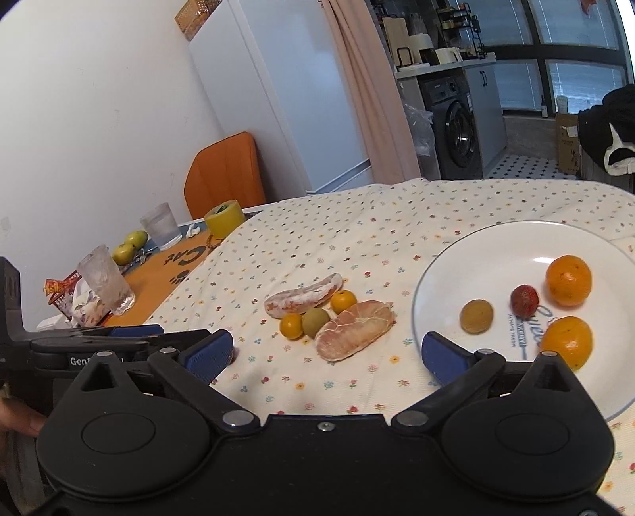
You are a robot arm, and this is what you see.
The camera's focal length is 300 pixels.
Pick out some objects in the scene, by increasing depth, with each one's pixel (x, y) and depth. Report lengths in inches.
orange fruit: [568, 282]; 6.6 in
peeled pomelo segment: [356, 327]; 9.5 in
yellow green fruit: [314, 318]; 10.3 in
orange fruit: [290, 326]; 10.5 in
orange fruit: [341, 300]; 10.6 in
peeled pomelo segment: [299, 300]; 11.4 in
clear plastic cup: [100, 272]; 16.3 in
yellow tape roll: [222, 220]; 21.7 in
clear plastic cup: [160, 224]; 25.1 in
yellow green fruit: [124, 254]; 26.8 in
yellow green fruit: [138, 239]; 29.3 in
orange chair: [228, 169]; 46.1 in
black washing machine: [449, 99]; 56.4 in

